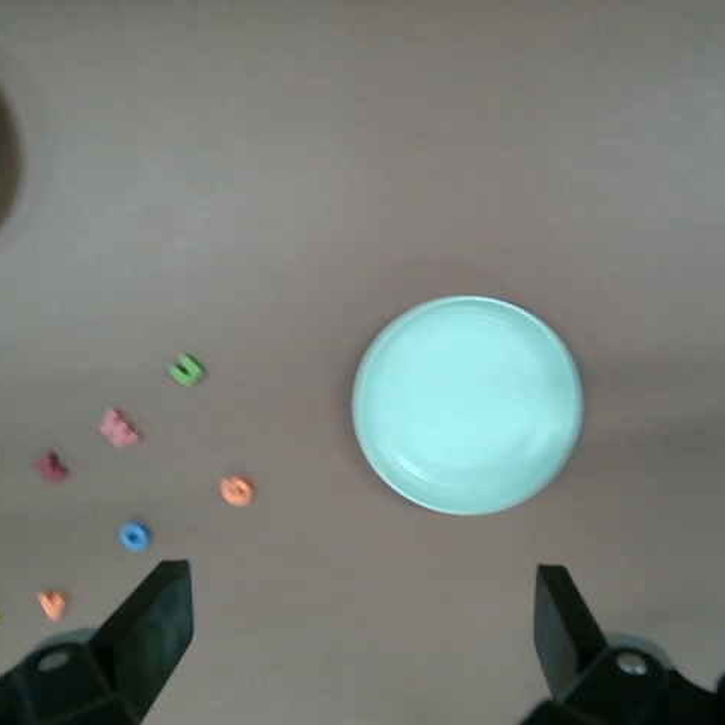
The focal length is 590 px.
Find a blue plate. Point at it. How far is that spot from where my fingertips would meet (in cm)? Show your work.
Where the fingertips would meet: at (368, 577), depth ~ 16.4 cm
Blue plate: at (468, 385), depth ~ 53.5 cm
Ahead = object depth - fingertip depth = 53.5 - 16.4 = 37.1 cm
Right of the fingertips ~ 6.7 cm
Down from the fingertips ~ -4.1 cm
Straight-line distance = sqrt(ahead**2 + right**2 + down**2) = sqrt(37.1**2 + 6.7**2 + (-4.1)**2) = 37.9 cm
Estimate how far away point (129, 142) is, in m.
0.507
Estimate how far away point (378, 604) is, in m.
0.577
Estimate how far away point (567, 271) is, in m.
0.521
